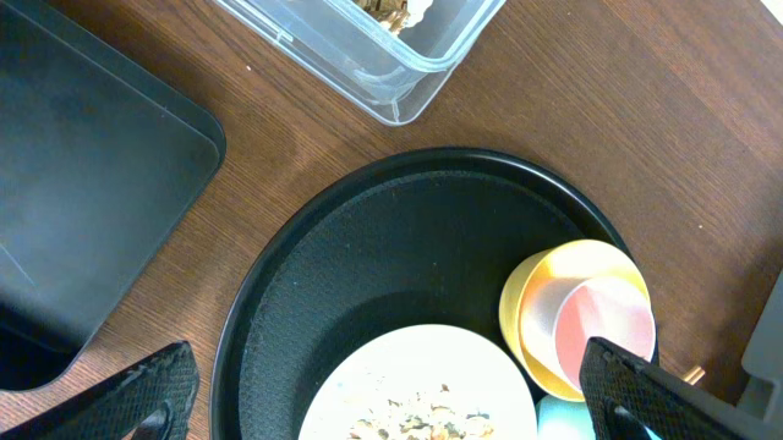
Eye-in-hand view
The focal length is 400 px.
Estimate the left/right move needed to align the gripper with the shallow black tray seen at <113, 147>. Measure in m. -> 0.184 m left
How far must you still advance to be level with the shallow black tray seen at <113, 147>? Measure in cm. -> 18.4 cm
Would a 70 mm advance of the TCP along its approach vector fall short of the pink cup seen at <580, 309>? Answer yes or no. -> Yes
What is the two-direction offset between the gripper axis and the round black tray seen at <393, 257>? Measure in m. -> 0.001 m right, 0.088 m down
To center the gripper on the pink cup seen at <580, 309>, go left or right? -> Right
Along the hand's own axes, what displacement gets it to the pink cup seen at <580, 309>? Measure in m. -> 0.118 m right, 0.086 m down, 0.126 m forward
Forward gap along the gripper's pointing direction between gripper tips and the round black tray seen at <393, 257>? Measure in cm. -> 19.3 cm
